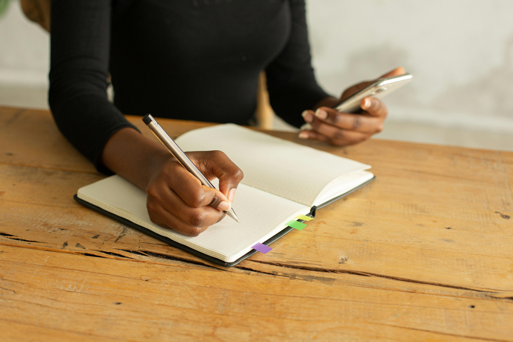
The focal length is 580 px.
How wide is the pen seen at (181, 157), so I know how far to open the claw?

approximately 0.9 cm

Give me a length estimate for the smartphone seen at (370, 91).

approximately 15.6 cm

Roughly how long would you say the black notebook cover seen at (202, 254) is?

approximately 28.3 cm

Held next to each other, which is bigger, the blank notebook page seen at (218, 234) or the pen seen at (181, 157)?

the blank notebook page

